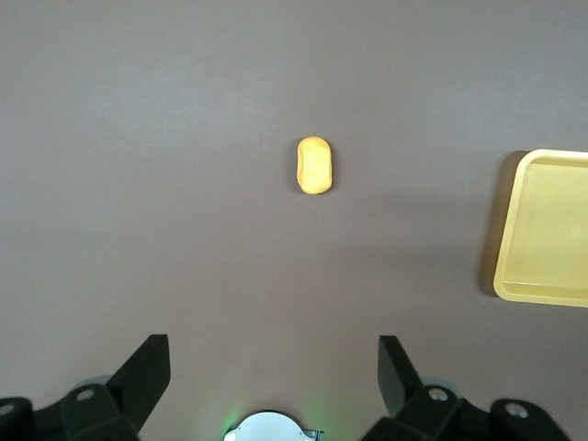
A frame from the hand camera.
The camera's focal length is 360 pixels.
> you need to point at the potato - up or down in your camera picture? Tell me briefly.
Camera frame says up.
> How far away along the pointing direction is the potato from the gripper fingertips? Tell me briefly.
0.415m.
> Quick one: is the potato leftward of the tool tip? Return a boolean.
False
